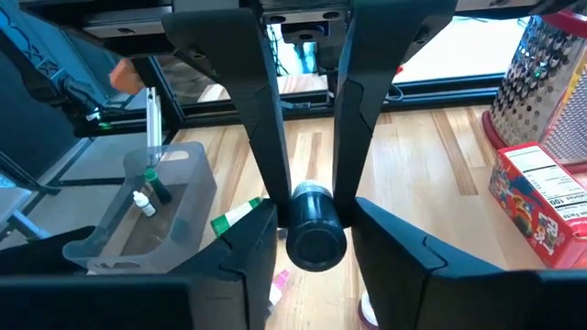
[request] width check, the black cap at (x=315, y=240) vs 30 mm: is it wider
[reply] no
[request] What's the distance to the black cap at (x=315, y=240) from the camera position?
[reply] 93 mm
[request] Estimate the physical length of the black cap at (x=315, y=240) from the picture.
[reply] 33 mm
